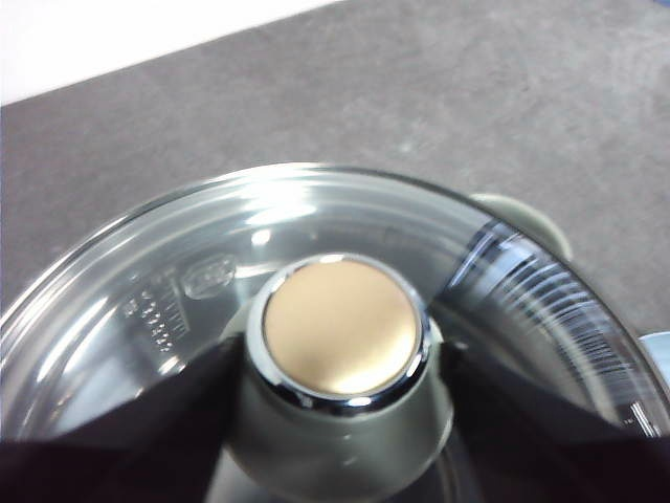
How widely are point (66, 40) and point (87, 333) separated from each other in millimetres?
415

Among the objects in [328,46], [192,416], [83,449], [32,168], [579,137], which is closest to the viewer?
[83,449]

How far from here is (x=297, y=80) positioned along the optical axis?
52.9 cm

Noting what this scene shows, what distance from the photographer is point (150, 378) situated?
199 mm

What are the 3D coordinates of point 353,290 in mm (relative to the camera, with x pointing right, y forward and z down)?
(3, 125, 10)

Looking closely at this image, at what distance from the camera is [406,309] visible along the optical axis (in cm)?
12.1

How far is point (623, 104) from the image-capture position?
1.769 ft

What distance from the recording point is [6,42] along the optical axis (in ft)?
1.451

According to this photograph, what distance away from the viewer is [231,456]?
0.124 m

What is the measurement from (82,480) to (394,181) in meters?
0.196

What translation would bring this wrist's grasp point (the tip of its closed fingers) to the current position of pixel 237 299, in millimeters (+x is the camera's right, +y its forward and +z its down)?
(-48, 85, -5)

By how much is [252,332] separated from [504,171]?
39.6 cm

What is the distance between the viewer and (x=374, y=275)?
0.129m

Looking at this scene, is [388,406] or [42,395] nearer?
[388,406]

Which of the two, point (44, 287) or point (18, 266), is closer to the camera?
point (44, 287)

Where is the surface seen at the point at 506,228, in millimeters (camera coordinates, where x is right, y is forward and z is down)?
(77, 225, -11)

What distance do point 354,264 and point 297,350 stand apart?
31 mm

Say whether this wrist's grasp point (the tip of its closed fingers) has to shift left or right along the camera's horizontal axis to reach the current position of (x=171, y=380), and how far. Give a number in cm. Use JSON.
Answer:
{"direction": "left", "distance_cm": 3.6}

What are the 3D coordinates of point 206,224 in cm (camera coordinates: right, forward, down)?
(-6.2, 21.6, -1.2)

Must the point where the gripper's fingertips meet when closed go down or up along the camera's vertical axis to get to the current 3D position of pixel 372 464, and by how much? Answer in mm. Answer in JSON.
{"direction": "down", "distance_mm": 24}

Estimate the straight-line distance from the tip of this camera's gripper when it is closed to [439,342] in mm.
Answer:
28

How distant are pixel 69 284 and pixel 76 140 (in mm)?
311

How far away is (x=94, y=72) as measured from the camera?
0.509 metres

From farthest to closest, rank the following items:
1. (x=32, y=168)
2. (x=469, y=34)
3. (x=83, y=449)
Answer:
1. (x=469, y=34)
2. (x=32, y=168)
3. (x=83, y=449)

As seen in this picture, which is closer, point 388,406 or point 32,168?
point 388,406

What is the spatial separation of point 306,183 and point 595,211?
315 millimetres

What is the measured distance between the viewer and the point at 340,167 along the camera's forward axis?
9.42 inches
